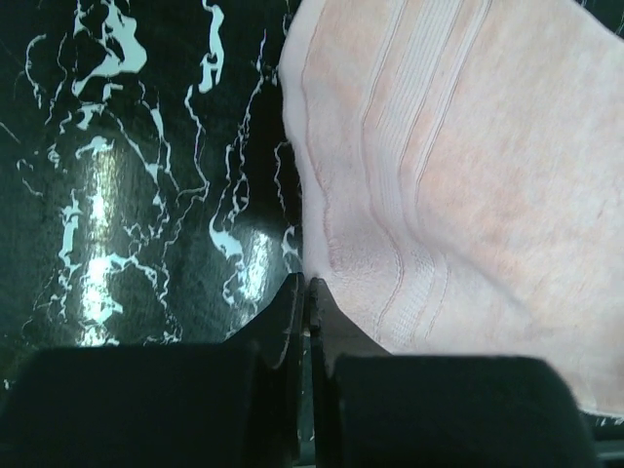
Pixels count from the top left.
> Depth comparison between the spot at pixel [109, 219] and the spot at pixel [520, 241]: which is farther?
The spot at pixel [520, 241]
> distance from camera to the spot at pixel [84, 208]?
24.2 centimetres
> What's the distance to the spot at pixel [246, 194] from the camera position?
27.1 centimetres
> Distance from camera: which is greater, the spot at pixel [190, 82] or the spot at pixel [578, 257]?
The spot at pixel [578, 257]
